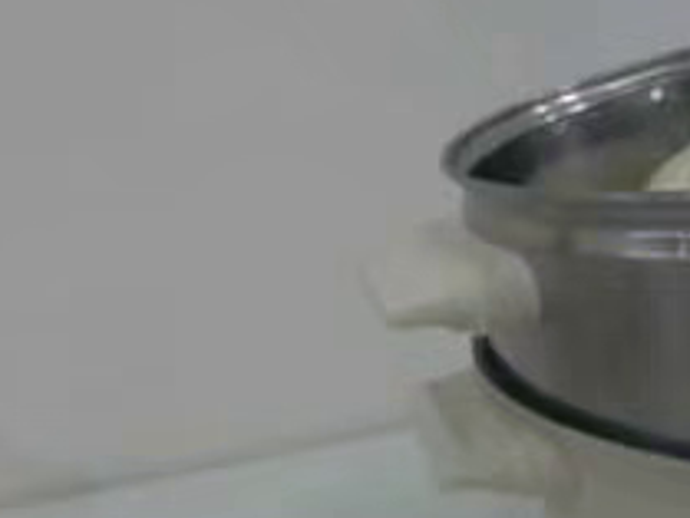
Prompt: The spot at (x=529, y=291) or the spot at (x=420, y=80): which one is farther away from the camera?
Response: The spot at (x=420, y=80).

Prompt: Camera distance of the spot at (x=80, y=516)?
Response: Approximately 68.5 cm.

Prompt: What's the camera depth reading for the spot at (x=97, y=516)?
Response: Approximately 68.1 cm.

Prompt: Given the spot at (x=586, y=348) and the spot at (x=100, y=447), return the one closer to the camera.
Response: The spot at (x=586, y=348).

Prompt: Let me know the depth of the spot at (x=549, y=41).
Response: Approximately 69.5 cm.

